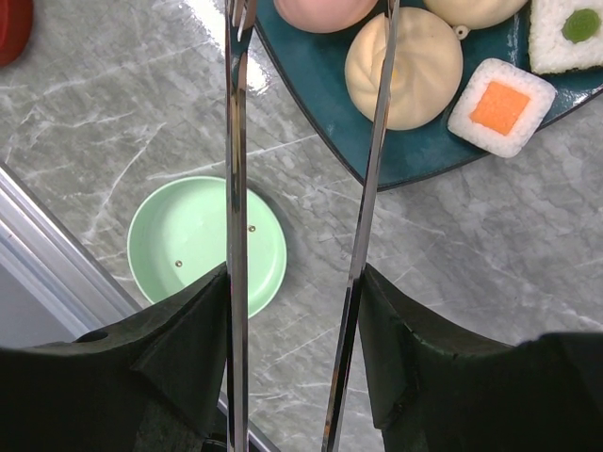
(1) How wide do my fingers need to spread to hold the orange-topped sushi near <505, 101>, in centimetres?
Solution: Around 4.0 centimetres
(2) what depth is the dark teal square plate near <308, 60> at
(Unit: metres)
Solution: Around 0.213 metres
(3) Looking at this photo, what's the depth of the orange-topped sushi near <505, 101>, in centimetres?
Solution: Around 18.3 centimetres
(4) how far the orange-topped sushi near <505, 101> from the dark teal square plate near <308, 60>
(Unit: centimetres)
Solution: Around 10.8 centimetres
